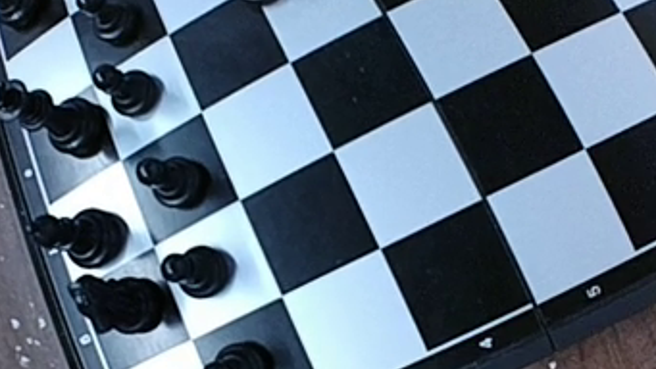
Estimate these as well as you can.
In reality, the black pawn at pixel (202, 270) is 0.015 metres wide.
